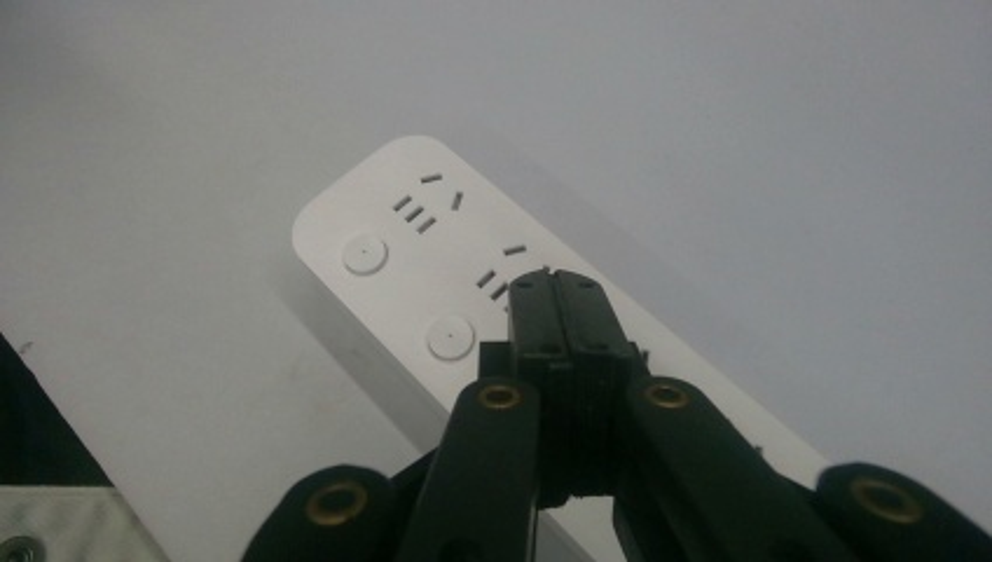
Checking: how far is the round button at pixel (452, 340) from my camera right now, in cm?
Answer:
about 15.9 centimetres
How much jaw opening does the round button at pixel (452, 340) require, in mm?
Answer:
about 15 millimetres
